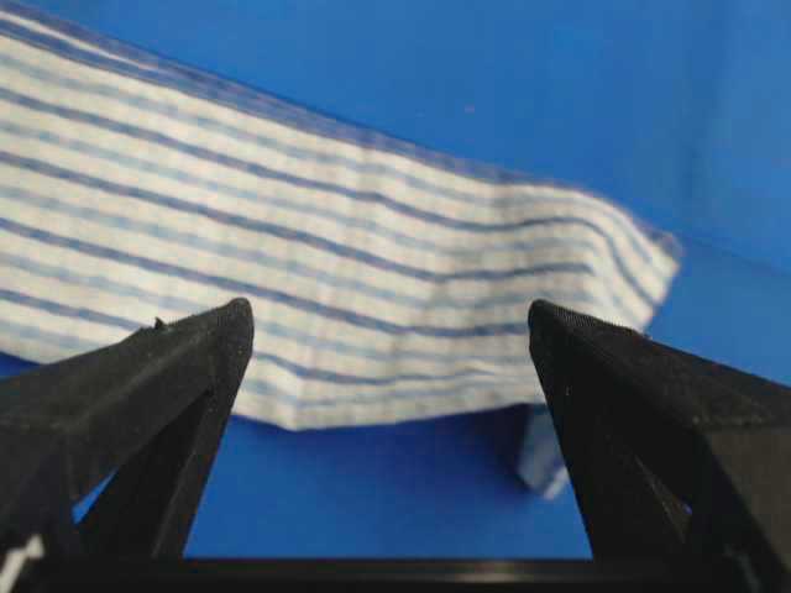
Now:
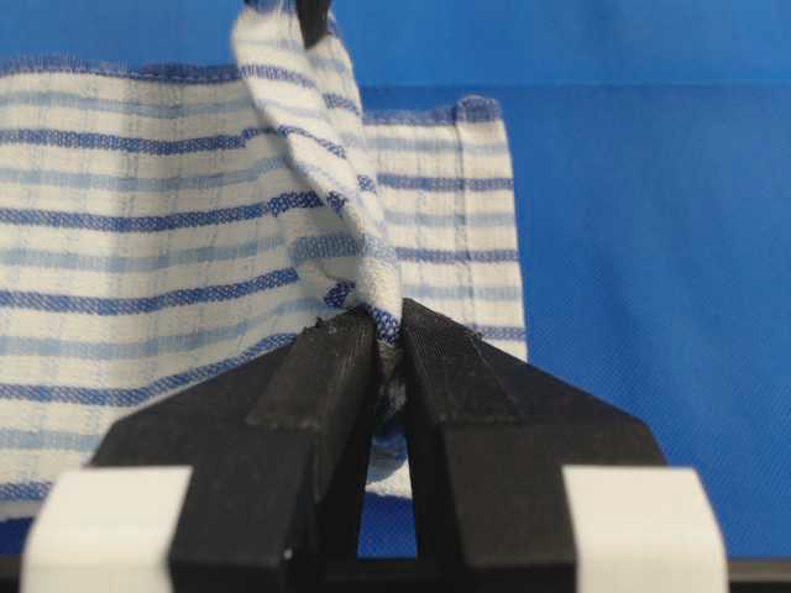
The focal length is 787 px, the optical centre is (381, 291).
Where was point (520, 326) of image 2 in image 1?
hidden
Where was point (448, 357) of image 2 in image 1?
on the gripper
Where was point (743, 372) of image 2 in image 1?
hidden
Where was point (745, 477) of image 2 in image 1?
hidden
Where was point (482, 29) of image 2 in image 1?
[609, 166]
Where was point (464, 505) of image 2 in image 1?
on the gripper
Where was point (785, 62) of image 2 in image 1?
out of view
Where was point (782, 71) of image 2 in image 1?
out of view
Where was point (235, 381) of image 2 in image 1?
on the gripper
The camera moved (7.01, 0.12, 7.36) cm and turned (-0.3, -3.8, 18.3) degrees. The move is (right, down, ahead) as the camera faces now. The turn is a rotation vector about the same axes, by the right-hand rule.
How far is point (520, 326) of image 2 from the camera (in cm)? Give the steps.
Same point in image 1: hidden, so can't triangulate
Depth by eye ≈ 23.4 cm
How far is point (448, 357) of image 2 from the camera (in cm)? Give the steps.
Same point in image 1: it moves with the camera, so can't triangulate
Depth by eye ≈ 11.6 cm
